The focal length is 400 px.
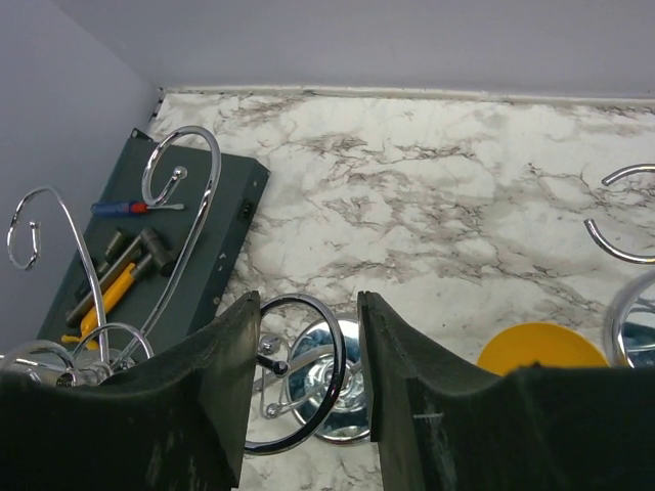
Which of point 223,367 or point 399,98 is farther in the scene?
point 399,98

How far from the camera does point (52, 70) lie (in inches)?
24.87

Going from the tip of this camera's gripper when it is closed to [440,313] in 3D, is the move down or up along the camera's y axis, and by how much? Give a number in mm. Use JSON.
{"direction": "down", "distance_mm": 53}

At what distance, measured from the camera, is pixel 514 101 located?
0.486 metres

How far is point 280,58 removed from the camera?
0.585 meters

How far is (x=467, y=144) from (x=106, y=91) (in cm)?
62.9

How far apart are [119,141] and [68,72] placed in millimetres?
136

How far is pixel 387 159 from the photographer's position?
0.530 metres

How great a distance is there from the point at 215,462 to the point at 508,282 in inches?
15.88

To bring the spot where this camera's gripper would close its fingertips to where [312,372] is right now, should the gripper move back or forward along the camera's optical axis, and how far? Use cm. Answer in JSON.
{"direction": "forward", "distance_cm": 31.6}

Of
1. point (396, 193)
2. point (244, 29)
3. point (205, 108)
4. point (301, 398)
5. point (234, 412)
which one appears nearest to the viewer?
point (234, 412)

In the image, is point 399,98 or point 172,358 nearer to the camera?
point 172,358

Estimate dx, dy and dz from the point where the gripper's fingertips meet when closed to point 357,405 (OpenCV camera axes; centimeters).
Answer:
(3.6, 15.5, 29.5)

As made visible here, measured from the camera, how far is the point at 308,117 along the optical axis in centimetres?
60.3

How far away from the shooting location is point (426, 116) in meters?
0.527

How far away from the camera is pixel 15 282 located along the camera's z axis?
64.0 centimetres

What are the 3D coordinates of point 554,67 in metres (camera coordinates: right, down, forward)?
(0.248, -0.201, 0.440)

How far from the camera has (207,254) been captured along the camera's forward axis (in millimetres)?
546

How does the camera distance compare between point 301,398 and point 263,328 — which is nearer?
point 301,398

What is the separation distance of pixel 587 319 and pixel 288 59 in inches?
19.92

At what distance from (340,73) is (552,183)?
32.2 cm

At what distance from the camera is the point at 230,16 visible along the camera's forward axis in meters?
0.530

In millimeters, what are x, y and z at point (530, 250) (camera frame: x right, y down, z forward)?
(216, 2, 430)

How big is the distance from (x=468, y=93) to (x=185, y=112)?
48.5cm

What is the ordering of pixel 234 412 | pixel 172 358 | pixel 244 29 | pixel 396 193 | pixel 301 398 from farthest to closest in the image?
pixel 244 29, pixel 396 193, pixel 301 398, pixel 234 412, pixel 172 358

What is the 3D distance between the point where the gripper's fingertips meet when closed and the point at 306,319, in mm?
369

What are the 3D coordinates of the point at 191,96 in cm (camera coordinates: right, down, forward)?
(-25.2, -27.5, 72.3)
